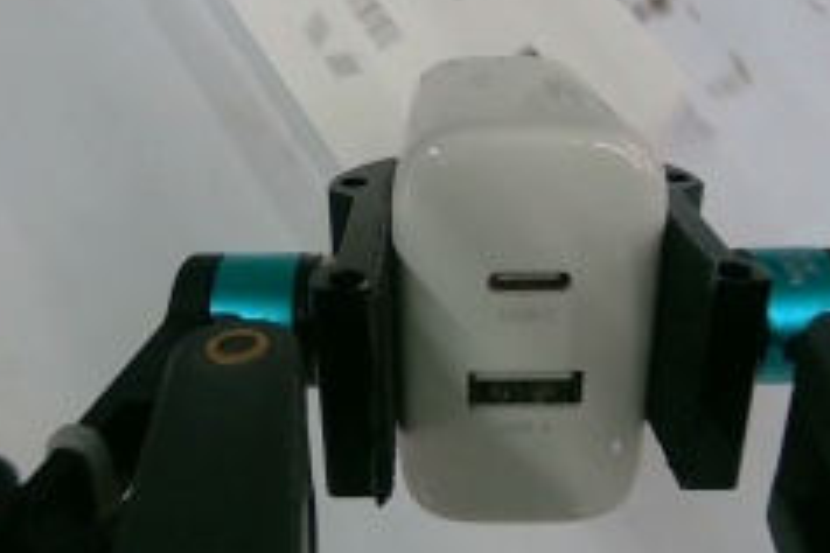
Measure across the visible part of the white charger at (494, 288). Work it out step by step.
True size ~ 3.1 cm
Endpoints: (400, 288), (653, 288)
Size in the image = 653 - 400 = 253 px
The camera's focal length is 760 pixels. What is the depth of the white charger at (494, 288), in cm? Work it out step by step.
Distance from the camera = focal length * true size / size in the image = 760 * 3.1 / 253 = 9.3 cm
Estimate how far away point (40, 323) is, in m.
0.227
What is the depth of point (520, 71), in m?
0.115
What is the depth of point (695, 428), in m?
0.087
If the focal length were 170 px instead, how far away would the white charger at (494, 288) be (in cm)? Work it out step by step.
Distance from the camera = focal length * true size / size in the image = 170 * 3.1 / 253 = 2.1 cm
